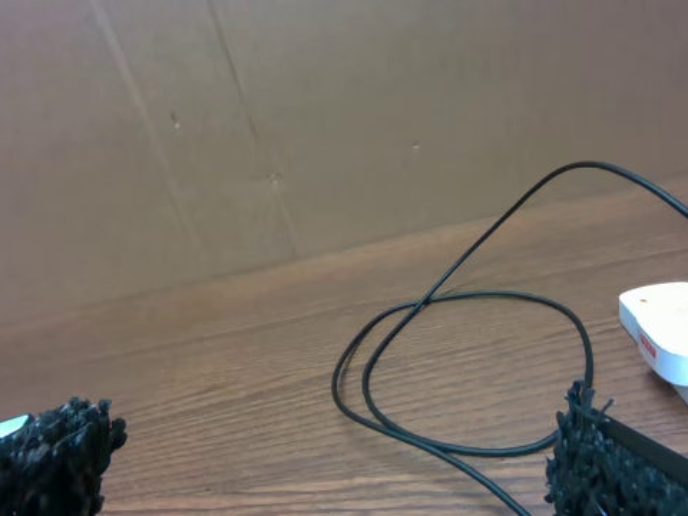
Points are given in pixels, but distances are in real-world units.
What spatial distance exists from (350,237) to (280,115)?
187 mm

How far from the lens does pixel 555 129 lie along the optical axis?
562mm

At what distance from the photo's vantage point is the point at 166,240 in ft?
2.23

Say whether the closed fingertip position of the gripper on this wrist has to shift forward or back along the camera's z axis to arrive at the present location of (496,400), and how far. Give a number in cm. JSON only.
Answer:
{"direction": "forward", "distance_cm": 24.2}

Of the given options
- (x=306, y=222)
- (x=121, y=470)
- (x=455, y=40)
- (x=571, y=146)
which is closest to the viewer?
(x=121, y=470)

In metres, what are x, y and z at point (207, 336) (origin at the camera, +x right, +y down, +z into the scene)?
(-0.160, 0.091, 0.542)

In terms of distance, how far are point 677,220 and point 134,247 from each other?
690mm

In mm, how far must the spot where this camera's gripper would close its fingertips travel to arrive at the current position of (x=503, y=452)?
244

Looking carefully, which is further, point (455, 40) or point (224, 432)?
point (455, 40)

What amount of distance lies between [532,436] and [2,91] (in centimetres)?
73.5

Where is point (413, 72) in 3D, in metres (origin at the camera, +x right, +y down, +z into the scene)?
(0.082, -0.220, 0.551)

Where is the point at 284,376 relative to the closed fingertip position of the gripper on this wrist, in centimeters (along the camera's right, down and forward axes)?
(-5.4, 7.6, 33.8)

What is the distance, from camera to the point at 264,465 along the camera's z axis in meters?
0.34

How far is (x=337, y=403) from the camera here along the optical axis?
0.38 m

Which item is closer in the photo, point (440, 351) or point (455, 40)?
point (440, 351)

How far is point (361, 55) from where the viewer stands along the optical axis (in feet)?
1.80

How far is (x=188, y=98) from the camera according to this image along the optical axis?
590mm

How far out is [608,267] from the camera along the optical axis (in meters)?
0.44

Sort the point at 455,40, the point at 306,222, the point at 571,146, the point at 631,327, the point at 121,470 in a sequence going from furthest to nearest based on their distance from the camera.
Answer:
the point at 306,222 > the point at 571,146 > the point at 455,40 > the point at 121,470 > the point at 631,327

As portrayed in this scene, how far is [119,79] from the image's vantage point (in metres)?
0.59

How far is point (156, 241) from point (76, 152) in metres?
0.16

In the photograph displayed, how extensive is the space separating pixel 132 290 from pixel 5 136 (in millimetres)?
275

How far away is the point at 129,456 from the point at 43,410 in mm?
178

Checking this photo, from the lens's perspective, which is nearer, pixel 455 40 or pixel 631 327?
pixel 631 327

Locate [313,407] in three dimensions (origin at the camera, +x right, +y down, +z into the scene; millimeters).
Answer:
(-26, 124, 384)

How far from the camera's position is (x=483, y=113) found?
56.3 cm

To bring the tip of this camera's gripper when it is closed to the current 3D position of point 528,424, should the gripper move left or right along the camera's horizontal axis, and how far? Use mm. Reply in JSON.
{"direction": "right", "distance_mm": 124}
